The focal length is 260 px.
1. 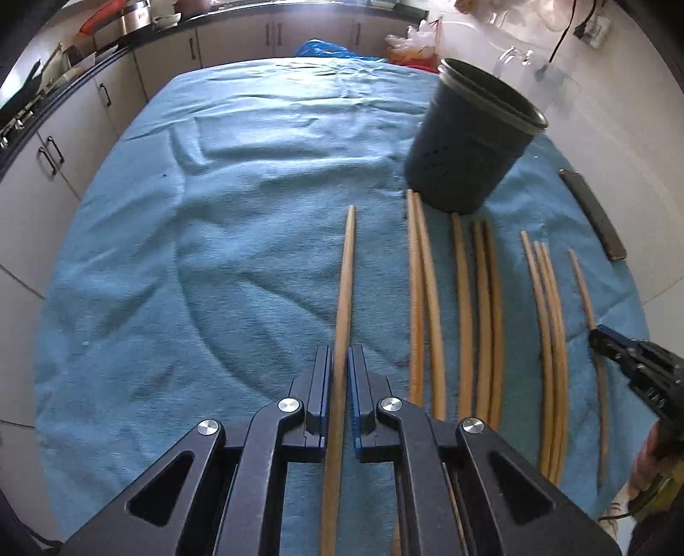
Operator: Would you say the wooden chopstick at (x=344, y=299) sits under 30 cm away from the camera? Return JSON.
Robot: {"result": true}
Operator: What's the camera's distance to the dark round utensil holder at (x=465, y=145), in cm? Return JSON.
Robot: {"result_cm": 13.3}
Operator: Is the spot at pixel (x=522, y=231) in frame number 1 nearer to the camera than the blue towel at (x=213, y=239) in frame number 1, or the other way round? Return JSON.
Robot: {"result": "blue towel at (x=213, y=239) in frame number 1"}
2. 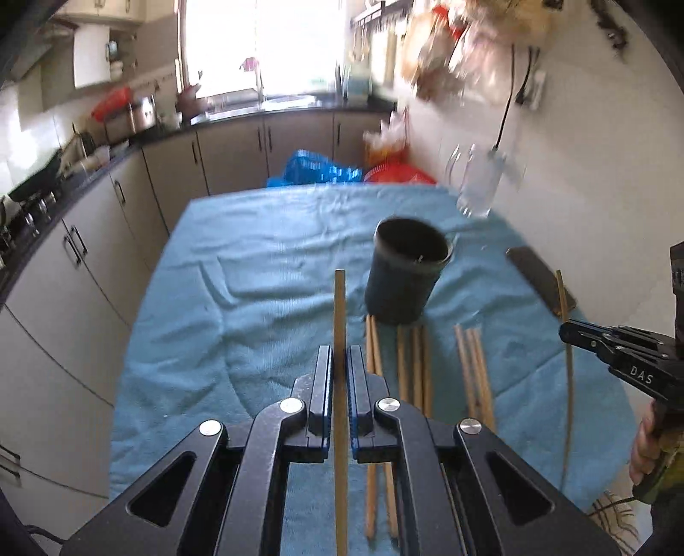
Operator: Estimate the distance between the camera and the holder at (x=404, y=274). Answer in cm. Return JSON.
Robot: {"result_cm": 24.7}
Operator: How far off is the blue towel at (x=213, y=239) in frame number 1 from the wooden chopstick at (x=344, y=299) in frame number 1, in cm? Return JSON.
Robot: {"result_cm": 9.1}
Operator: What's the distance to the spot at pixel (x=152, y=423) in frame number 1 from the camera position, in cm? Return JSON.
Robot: {"result_cm": 10.0}
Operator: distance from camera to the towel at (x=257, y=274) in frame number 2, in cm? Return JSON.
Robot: {"result_cm": 35.6}
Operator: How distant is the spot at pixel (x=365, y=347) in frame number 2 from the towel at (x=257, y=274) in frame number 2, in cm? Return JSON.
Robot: {"result_cm": 18.1}
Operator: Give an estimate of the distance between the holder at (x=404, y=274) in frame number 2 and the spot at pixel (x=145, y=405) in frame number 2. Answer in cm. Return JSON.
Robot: {"result_cm": 30.9}
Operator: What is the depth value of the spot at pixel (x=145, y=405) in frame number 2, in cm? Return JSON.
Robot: {"result_cm": 20.3}
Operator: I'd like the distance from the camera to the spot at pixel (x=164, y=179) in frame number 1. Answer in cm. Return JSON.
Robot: {"result_cm": 17.2}
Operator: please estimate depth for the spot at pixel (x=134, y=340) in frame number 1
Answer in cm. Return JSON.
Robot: {"result_cm": 11.7}
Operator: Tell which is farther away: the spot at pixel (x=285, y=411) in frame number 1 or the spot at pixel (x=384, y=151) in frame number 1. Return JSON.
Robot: {"result": "spot at pixel (x=384, y=151) in frame number 1"}
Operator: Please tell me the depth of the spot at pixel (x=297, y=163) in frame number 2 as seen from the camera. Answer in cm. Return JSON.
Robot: {"result_cm": 87.5}
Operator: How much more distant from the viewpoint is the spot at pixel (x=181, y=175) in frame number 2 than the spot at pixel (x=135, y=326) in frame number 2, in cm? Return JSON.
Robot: {"result_cm": 94.1}
